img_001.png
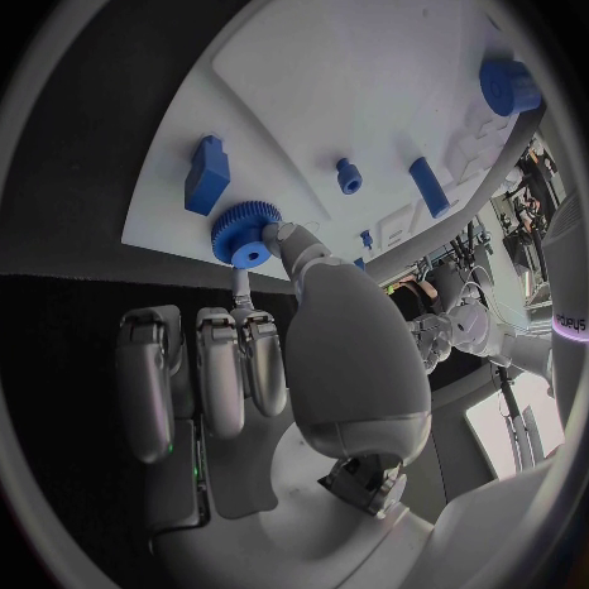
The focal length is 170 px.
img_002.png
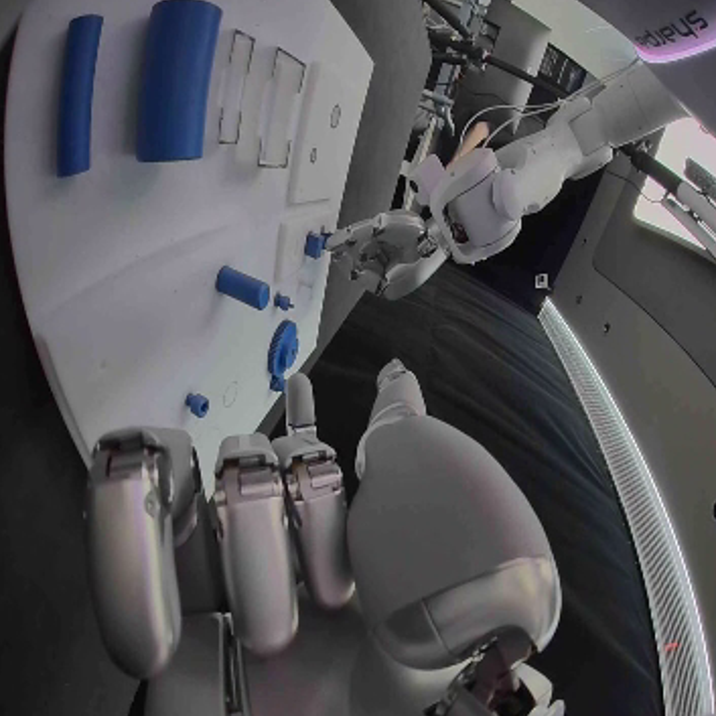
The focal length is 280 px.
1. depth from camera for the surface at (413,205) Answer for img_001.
17.9 cm
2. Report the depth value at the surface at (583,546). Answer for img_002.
78.5 cm
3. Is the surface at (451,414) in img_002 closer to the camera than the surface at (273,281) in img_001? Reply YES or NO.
NO
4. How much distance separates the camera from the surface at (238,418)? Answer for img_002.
27.2 cm
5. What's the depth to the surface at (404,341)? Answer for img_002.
132.5 cm
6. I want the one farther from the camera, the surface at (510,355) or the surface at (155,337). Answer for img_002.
The surface at (510,355)
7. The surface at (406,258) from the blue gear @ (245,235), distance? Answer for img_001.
53.0 cm
